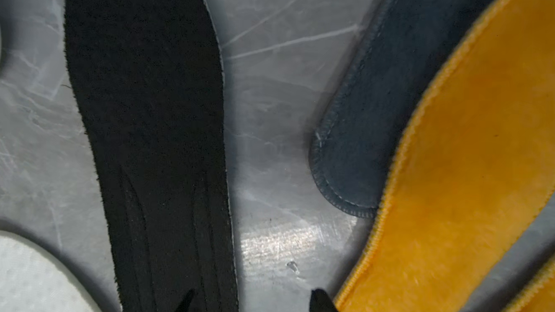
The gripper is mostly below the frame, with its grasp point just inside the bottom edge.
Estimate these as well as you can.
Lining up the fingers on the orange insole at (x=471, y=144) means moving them 10.1 centimeters to the right and 2.9 centimeters up.
